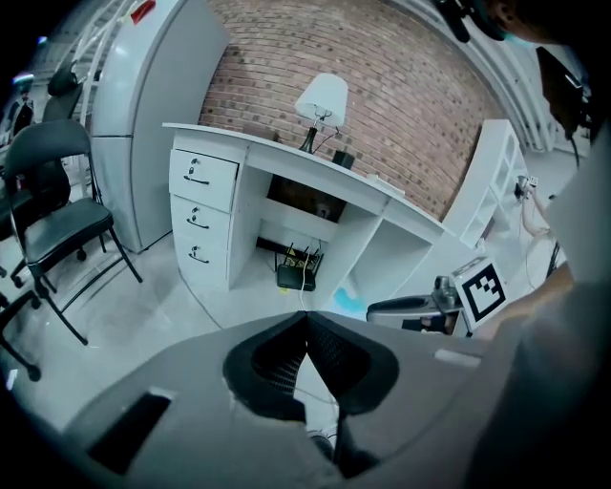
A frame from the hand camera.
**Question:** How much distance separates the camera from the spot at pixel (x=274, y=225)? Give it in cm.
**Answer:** 104.6 centimetres

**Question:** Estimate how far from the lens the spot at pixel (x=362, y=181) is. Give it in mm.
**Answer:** 395 millimetres

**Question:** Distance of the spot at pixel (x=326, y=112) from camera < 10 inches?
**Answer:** nope

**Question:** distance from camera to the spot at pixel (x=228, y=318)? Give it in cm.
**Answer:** 58.5 centimetres

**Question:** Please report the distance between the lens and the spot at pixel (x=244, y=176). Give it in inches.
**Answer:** 18.2 inches

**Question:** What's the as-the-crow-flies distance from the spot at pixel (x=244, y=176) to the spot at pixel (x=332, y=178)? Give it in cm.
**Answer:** 30.3 centimetres

